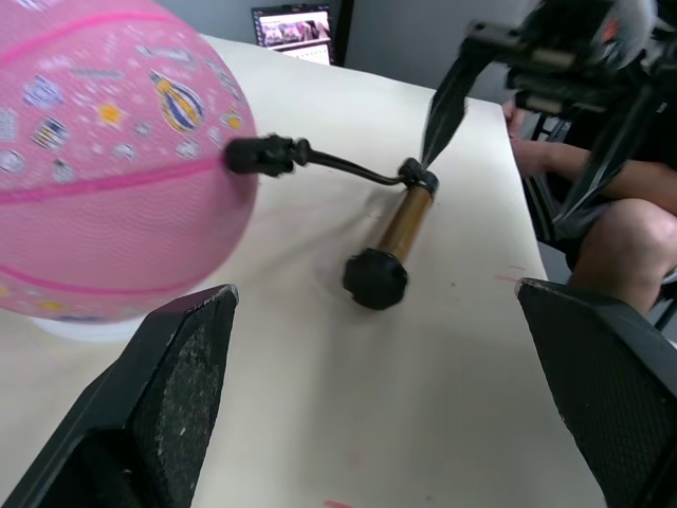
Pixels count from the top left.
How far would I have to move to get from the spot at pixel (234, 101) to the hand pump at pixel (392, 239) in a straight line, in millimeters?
138
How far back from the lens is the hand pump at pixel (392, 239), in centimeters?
28.5
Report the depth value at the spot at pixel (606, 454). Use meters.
0.070
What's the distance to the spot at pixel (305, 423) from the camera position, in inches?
7.7
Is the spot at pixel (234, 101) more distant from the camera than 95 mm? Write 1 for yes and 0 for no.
1
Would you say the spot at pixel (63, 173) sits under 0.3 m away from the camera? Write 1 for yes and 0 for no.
1
